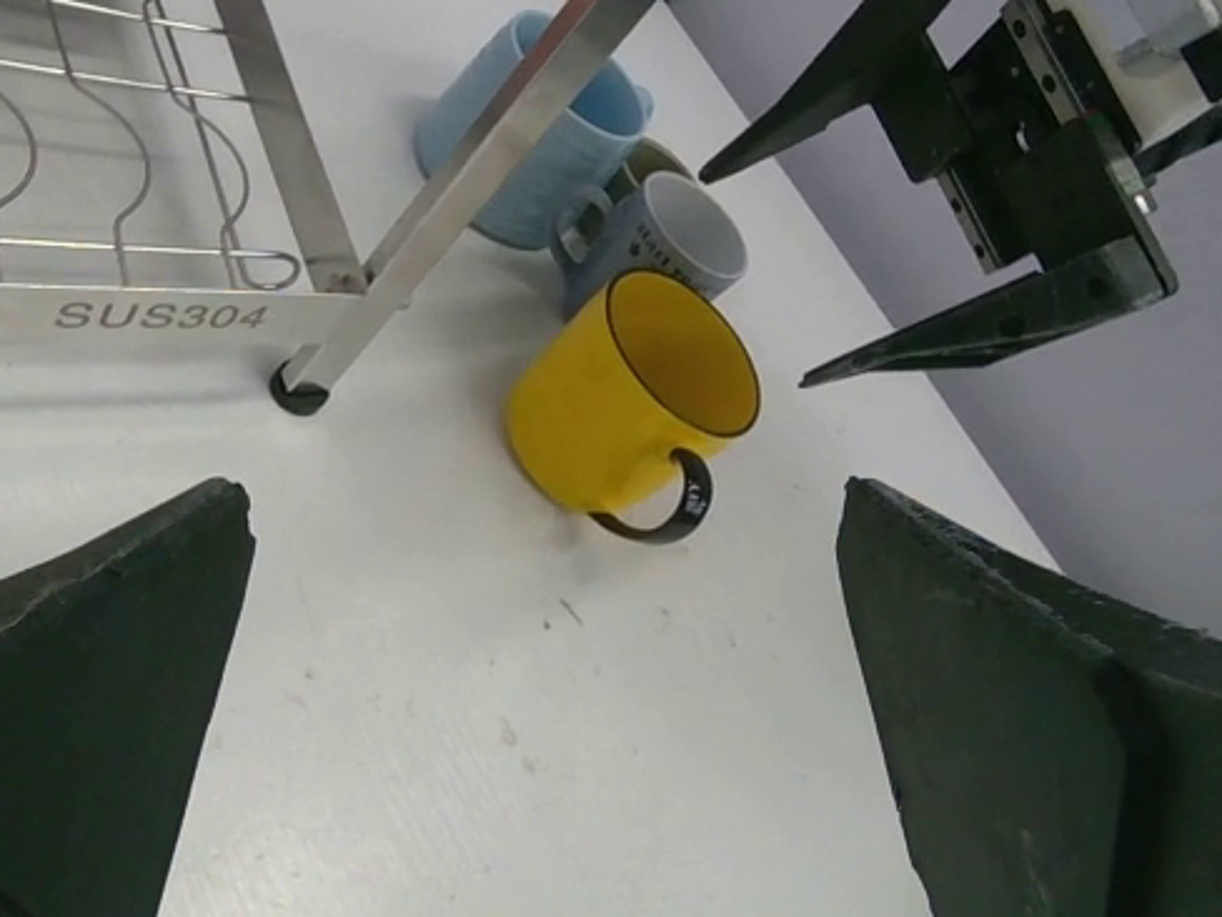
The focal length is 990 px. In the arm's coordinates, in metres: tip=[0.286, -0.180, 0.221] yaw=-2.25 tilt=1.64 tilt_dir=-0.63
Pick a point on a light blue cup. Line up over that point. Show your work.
Light blue cup: at (592, 141)
Going straight down, the gripper lands at: (120, 859)
Gap right in the image ≈ 0.101 m
Gap up in the image ≈ 0.340 m
Image right, in the arm's axes = (cos(yaw), sin(yaw)) = (cos(-2.25), sin(-2.25)) = (-0.628, -0.778)
Image up, in the arm's axes = (-sin(yaw), cos(yaw)) = (0.778, -0.628)
Move = gap right · image right + gap up · image up = 0.101 · (-0.628, -0.778) + 0.340 · (0.778, -0.628) = (0.201, -0.292) m
New position = tip + move = (0.286, -0.180) + (0.201, -0.292) = (0.487, -0.472) m
Distance to move = √(0.201² + (-0.292)²) = 0.354 m
Lined up before moving (within 0.02 m)? 0.354 ≥ 0.02, so no
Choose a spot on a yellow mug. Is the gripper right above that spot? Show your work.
Yellow mug: at (642, 392)
Going straight down, the gripper lands at: (120, 859)
Gap right in the image ≈ 0.125 m
Gap up in the image ≈ 0.182 m
Image right, in the arm's axes = (cos(yaw), sin(yaw)) = (cos(-2.25), sin(-2.25)) = (-0.628, -0.778)
Image up, in the arm's axes = (-sin(yaw), cos(yaw)) = (0.778, -0.628)
Move = gap right · image right + gap up · image up = 0.125 · (-0.628, -0.778) + 0.182 · (0.778, -0.628) = (0.063, -0.212) m
New position = tip + move = (0.286, -0.180) + (0.063, -0.212) = (0.349, -0.392) m
Distance to move = √(0.063² + (-0.212)²) = 0.221 m
Lined up (within 0.02 m)? 0.221 ≥ 0.02, so no
